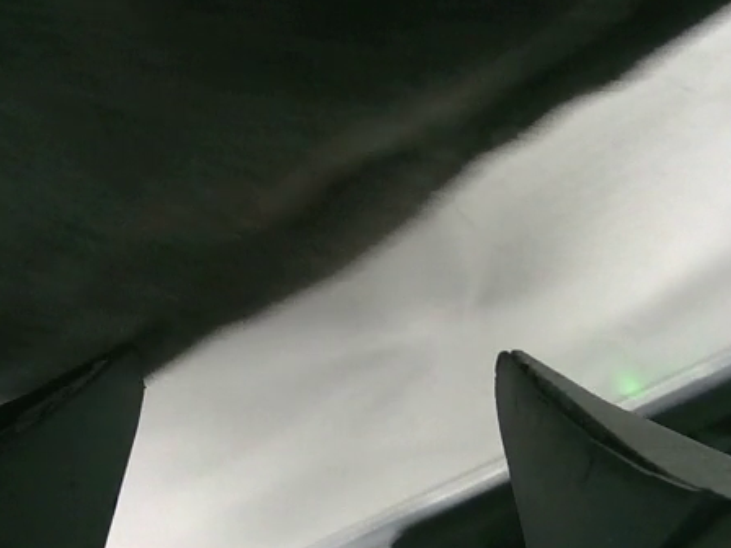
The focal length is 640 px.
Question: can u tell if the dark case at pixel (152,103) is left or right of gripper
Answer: left

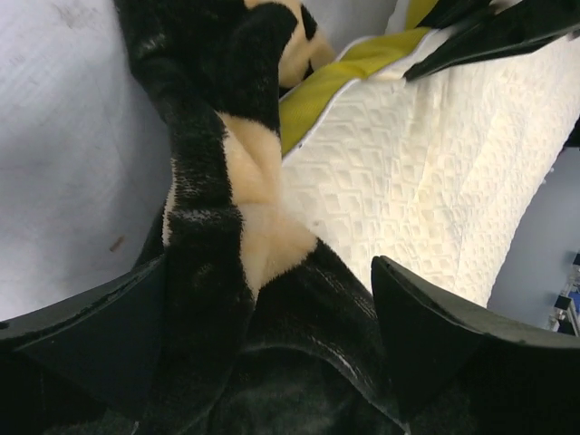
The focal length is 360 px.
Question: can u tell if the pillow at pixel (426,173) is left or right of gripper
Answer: right

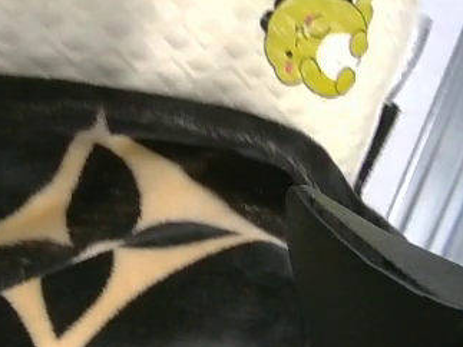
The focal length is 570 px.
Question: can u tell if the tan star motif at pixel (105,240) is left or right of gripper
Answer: left

